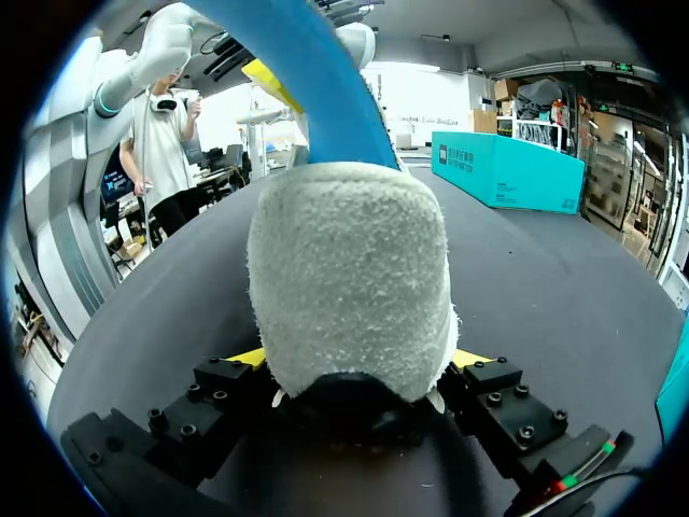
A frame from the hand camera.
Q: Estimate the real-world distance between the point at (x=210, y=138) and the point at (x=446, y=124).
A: A straight line from the point at (x=210, y=138) to the point at (x=446, y=124) would be 4.40m long.
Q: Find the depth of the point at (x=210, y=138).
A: From the look of it, the point at (x=210, y=138) is 3.08m from the camera.
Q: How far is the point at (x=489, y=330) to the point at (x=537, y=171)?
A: The straight-line distance between the point at (x=489, y=330) and the point at (x=537, y=171) is 0.39m.
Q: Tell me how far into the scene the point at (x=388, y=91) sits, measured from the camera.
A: The camera is separated from the point at (x=388, y=91) by 3.43m.
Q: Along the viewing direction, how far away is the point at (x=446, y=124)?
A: Along the camera's viewing axis, the point at (x=446, y=124) is 3.33m out.
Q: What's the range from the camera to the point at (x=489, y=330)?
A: The depth at the point at (x=489, y=330) is 0.14m.
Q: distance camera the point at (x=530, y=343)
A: The distance between the lens and the point at (x=530, y=343) is 0.12m.
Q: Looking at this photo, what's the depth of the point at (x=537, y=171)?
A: The point at (x=537, y=171) appears at a camera distance of 0.31m.
